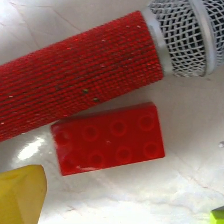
- How far across, left or right, is the lime green lego @ x=221, y=218 from the jaws?
- Right 58 mm.
- How far across, left or right, is the long red glittery microphone @ x=61, y=83 from the jaws?
- Left 34 mm.
- How far across, left or right, is the loose red lego @ x=107, y=147 from the jaws?
- Left 16 mm.
- how far till the fingertips are even with the lime green lego @ x=221, y=218
- About 28 mm.
- From the fingertips, how far forward (along the gripper axis) is the long red glittery microphone @ x=61, y=83?
- About 29 mm.
